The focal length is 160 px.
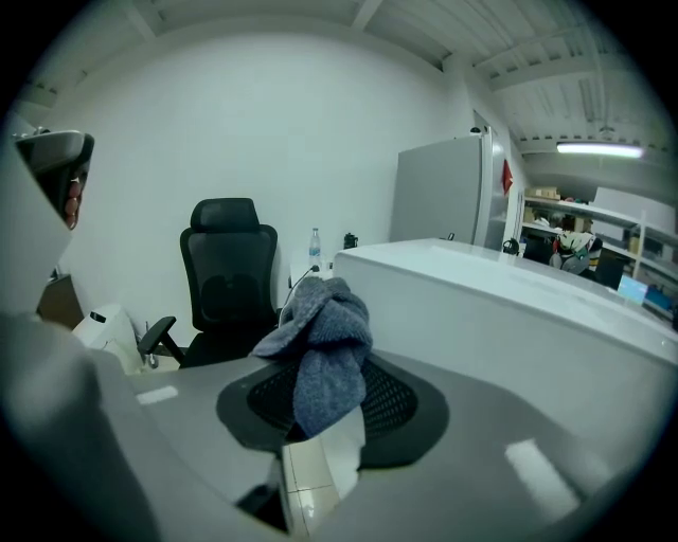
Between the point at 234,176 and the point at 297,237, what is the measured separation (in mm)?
498

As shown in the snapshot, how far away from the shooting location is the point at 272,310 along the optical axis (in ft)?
2.754

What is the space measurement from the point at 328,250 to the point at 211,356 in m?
0.870

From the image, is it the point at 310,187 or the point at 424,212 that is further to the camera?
the point at 310,187

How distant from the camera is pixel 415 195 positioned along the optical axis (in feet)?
2.539

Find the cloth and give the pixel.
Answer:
[319, 344]

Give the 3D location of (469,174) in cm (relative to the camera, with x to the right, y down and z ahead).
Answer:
(56.0, -40.2, 50.2)

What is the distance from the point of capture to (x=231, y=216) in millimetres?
696

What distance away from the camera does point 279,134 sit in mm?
700

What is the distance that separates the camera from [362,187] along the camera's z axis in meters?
0.927

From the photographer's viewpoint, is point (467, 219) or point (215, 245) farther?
point (215, 245)

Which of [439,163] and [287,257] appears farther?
[287,257]

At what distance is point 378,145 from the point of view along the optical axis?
0.863 meters

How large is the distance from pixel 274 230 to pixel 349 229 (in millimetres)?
446

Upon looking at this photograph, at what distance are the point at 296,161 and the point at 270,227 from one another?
0.397 m

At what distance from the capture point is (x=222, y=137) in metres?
0.608

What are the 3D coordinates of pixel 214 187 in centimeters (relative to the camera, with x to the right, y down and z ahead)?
(-67.4, -44.3, 68.8)

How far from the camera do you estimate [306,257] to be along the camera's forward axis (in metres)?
0.972
